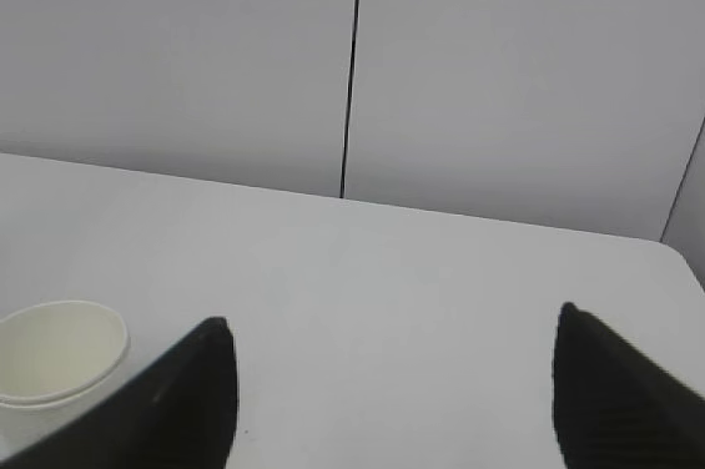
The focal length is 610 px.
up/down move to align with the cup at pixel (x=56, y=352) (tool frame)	down by 135 mm
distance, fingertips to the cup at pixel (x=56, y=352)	300 mm
